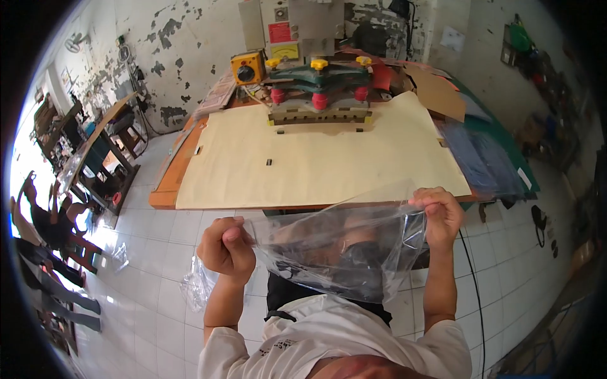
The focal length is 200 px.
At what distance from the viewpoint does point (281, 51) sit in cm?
59.3

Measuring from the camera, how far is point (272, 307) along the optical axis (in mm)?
585

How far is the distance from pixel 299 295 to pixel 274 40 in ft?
2.889

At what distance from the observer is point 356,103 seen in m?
0.493

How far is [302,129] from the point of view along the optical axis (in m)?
0.642

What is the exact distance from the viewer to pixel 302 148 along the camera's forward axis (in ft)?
1.911

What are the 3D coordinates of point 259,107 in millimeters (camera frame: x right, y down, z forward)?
(-216, -361, 736)

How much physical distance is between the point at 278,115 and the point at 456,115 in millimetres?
723

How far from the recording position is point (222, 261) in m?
0.202

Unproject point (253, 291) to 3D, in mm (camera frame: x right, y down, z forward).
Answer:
(-397, 659, 1184)

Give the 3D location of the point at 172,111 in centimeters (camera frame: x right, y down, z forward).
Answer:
(-211.9, -127.4, 221.8)

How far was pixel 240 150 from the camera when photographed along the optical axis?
0.594 metres

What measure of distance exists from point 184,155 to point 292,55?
1.850 feet

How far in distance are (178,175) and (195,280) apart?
969 millimetres

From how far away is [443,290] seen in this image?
0.306 metres

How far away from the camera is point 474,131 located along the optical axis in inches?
24.76
